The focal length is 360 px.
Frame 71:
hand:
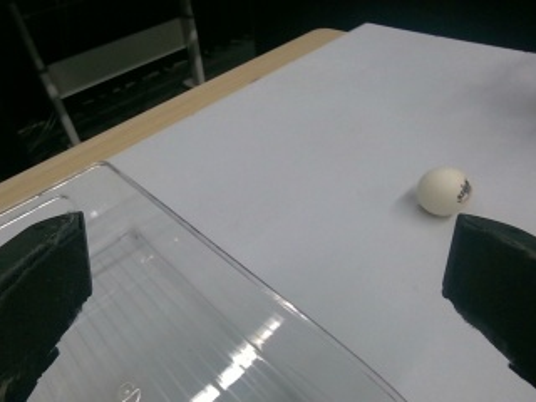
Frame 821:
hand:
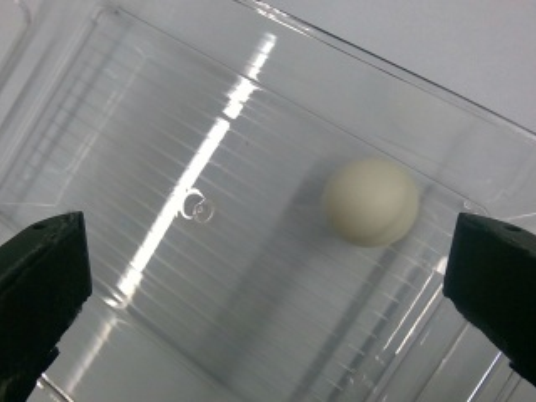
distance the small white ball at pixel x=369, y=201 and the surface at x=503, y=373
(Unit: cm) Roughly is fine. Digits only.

10

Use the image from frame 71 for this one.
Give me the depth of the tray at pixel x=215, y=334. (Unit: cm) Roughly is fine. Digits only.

25

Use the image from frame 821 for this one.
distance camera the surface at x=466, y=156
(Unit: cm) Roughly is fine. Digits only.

19

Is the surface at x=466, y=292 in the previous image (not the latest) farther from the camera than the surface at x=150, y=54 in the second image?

Nope

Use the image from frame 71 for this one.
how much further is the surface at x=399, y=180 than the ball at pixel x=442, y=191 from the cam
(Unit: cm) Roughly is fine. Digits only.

6

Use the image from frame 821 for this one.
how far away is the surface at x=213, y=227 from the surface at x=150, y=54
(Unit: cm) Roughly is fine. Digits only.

11

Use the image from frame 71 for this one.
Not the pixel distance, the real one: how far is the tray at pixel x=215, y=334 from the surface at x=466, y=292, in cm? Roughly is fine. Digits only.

21

